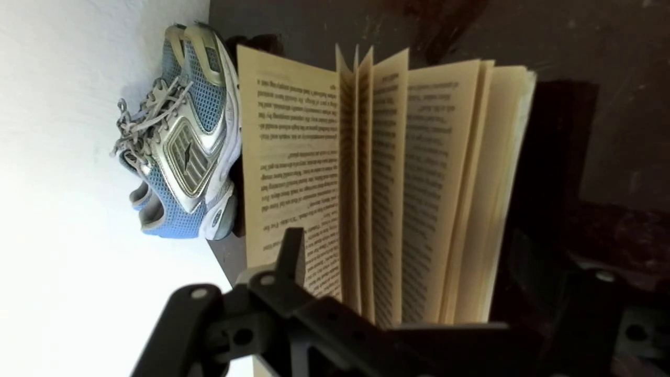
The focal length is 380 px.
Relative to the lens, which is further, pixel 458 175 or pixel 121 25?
pixel 121 25

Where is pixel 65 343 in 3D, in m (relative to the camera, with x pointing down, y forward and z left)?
(0.281, 0.711, 0.503)

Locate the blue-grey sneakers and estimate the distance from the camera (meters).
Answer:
(182,152), 0.450 meters

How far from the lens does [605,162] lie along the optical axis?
15.9 centimetres

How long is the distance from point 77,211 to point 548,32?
0.692 metres

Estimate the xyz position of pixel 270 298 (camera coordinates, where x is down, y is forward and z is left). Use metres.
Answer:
(0.030, 0.106, 0.018)

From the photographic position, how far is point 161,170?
0.444 metres

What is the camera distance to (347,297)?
8.99 inches

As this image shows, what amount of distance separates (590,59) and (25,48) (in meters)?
0.630

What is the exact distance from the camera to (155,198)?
507mm

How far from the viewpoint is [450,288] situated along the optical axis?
0.165 m

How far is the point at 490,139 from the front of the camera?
146 millimetres

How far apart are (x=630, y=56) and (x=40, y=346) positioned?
2.962ft

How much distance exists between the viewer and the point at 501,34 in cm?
19.3

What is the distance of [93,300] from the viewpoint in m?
0.703

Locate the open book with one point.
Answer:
[381,183]

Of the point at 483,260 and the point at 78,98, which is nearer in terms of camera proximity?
the point at 483,260

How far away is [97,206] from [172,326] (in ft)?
2.129

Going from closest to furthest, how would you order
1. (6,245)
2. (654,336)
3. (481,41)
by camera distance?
(654,336)
(481,41)
(6,245)
